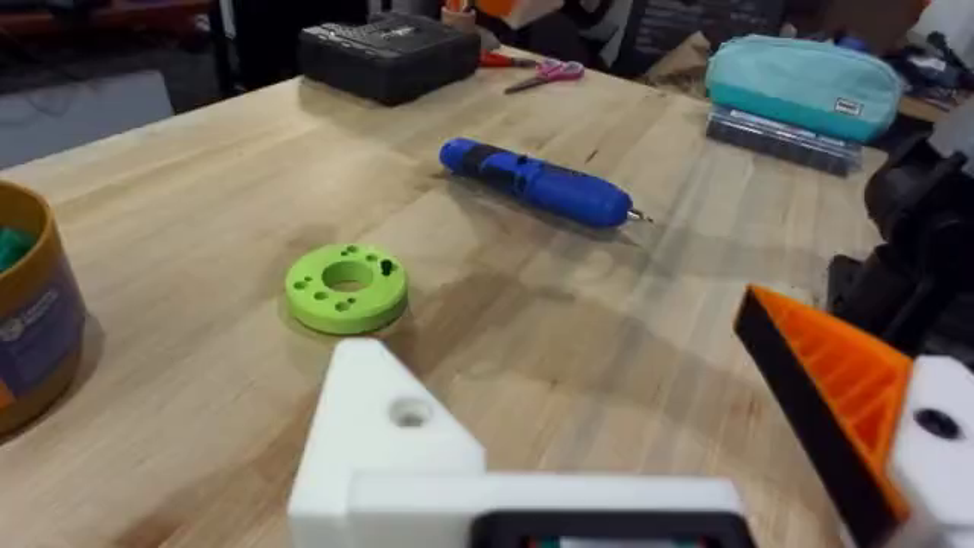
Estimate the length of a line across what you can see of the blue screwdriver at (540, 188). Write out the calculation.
Physical size ≈ 4.4 cm
Opposite edges: (534, 207), (548, 164)
Size in the image = √((548 − 534)² + (207 − 164)²) = 45 px
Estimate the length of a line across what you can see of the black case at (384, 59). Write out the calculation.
Physical size ≈ 26.3 cm
Opposite edges: (301, 74), (478, 44)
Size in the image = √((478 − 301)² + (74 − 44)²) = 180 px
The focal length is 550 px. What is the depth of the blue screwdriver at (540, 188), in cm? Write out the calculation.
Depth = focal length × physical size ÷ size in the image = 550 × 4.4 ÷ 45 = 53.8 cm
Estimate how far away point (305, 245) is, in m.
0.47
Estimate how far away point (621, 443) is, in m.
0.34
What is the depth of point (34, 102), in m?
1.24
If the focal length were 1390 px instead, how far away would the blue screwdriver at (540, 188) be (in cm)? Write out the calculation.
Depth = focal length × physical size ÷ size in the image = 1390 × 4.4 ÷ 45 = 135.9 cm
